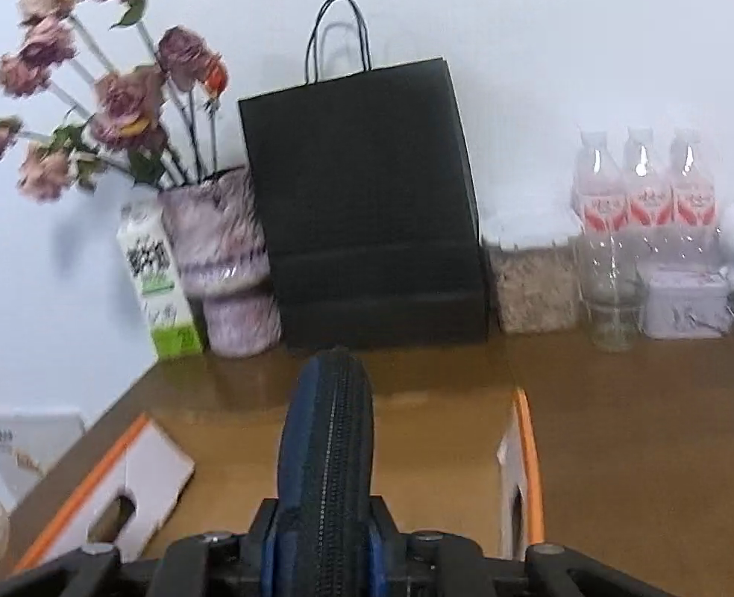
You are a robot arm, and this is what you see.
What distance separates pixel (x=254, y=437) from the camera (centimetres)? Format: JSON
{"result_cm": 46}
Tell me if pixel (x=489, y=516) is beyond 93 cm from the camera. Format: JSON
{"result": false}
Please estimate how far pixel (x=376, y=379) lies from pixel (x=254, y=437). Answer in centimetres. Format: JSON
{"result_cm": 19}
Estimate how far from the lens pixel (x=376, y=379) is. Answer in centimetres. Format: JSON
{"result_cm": 61}
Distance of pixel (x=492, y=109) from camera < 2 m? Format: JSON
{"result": true}
